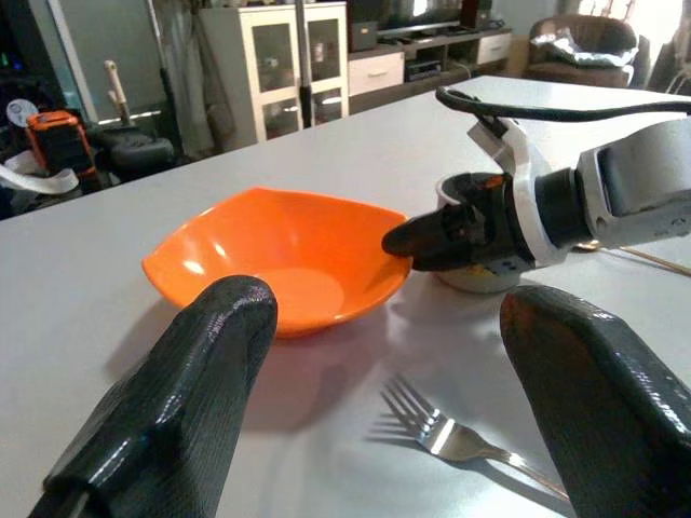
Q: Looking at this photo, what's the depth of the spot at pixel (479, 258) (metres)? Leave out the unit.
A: 0.276
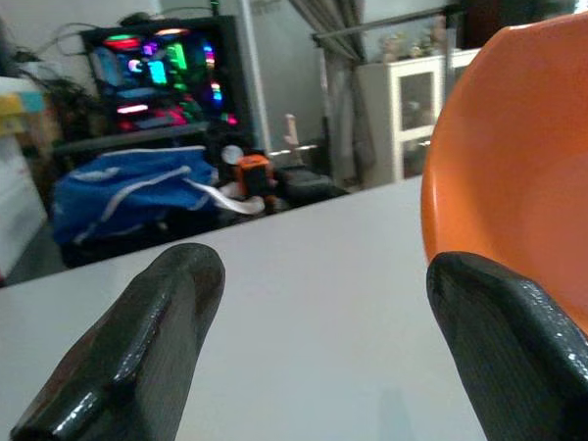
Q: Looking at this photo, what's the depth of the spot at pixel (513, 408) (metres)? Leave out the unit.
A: 0.068
